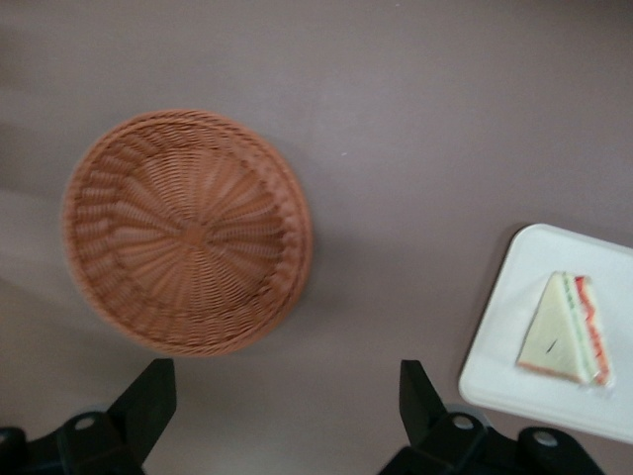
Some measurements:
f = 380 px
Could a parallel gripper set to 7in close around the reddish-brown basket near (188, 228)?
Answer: No.
